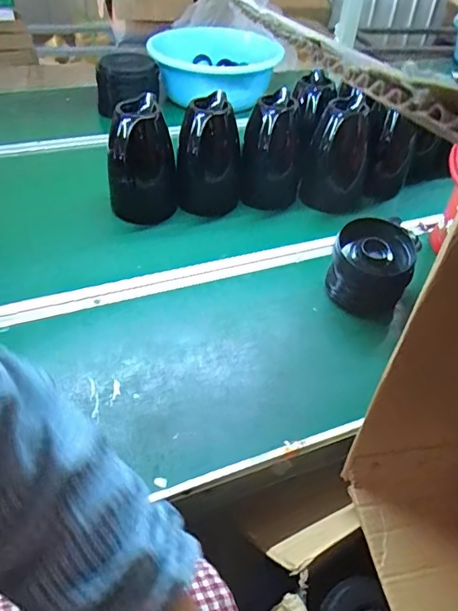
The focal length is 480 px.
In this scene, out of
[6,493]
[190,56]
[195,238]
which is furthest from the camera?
[190,56]

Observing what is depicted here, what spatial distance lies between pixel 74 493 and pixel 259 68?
1.293 m

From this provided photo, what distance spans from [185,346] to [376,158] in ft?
1.921

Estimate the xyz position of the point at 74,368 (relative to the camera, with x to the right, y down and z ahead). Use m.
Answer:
(-0.216, 0.088, 0.673)

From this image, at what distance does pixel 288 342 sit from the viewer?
28.52 inches

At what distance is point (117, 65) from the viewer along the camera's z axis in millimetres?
1164

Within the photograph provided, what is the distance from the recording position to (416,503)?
573 millimetres

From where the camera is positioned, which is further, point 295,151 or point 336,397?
point 295,151

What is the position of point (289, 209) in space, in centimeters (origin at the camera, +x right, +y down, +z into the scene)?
(12.6, -20.2, 101.3)

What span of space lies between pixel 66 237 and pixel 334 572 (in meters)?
0.798

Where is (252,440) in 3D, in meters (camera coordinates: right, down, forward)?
(0.029, 0.170, 0.611)

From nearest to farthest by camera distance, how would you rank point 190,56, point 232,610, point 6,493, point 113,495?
point 6,493, point 113,495, point 232,610, point 190,56

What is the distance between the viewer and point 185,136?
86.8cm

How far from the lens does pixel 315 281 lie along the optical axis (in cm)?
83.4

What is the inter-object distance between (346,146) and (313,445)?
62.9 centimetres

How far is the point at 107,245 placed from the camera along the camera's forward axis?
923 mm

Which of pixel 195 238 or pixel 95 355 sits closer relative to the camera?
pixel 95 355

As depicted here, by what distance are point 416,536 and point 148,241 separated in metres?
0.641

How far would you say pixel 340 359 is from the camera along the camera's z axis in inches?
27.40

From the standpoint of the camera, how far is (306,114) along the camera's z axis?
0.992m

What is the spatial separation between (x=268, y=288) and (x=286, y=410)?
0.796 ft

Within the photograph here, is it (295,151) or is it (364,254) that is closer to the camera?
(364,254)

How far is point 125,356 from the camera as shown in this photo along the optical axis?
69.3 cm
